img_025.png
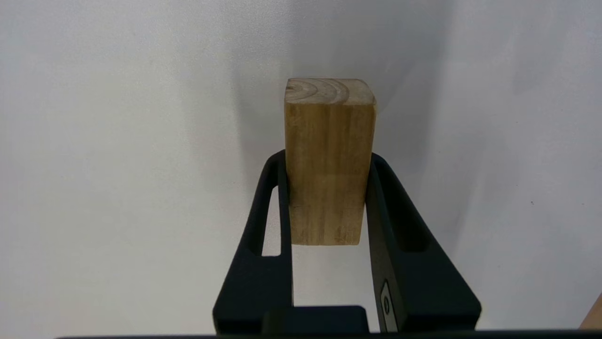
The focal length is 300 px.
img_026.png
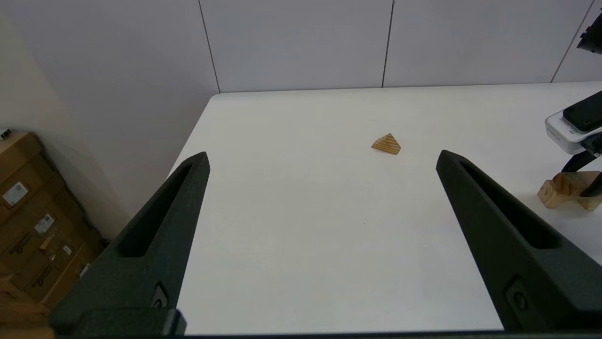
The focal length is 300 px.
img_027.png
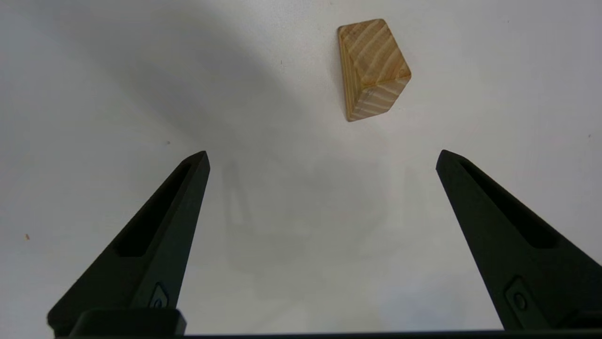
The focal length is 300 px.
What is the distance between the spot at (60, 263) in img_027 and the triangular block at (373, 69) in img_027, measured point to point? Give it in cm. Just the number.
18.8
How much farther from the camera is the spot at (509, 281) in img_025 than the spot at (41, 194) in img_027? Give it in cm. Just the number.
4.4
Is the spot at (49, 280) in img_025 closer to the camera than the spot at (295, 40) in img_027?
no
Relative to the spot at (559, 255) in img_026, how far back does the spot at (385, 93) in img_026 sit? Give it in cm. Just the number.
63.0
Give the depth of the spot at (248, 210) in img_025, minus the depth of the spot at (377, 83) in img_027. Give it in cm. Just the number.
2.2
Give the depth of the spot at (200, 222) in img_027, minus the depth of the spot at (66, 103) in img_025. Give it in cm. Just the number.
3.9
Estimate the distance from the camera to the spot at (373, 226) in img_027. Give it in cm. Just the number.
20.6
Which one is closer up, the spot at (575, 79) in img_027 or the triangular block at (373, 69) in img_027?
triangular block at (373, 69) in img_027
